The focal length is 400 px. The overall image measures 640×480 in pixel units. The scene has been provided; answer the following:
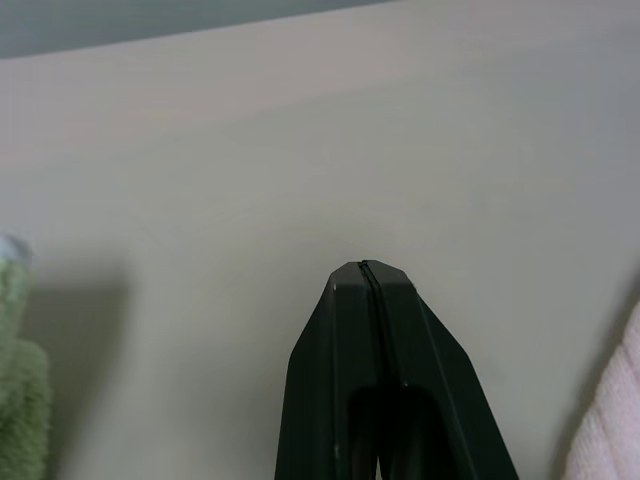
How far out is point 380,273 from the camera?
80mm

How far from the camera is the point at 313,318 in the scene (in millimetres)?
73

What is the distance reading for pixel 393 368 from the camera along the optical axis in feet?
0.201

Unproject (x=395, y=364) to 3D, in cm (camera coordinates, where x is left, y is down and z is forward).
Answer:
(-1.2, 1.9, 6.1)

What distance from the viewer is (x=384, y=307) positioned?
0.069 metres

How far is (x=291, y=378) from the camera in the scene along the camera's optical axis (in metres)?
0.064

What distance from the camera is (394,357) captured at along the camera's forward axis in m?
0.062

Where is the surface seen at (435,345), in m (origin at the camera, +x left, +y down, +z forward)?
(-0.019, 0.017, 0.064)

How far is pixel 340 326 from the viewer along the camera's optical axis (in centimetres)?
6.6

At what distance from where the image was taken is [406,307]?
70mm

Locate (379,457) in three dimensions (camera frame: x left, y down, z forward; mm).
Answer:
(-10, 38, 68)

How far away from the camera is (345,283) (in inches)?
2.92
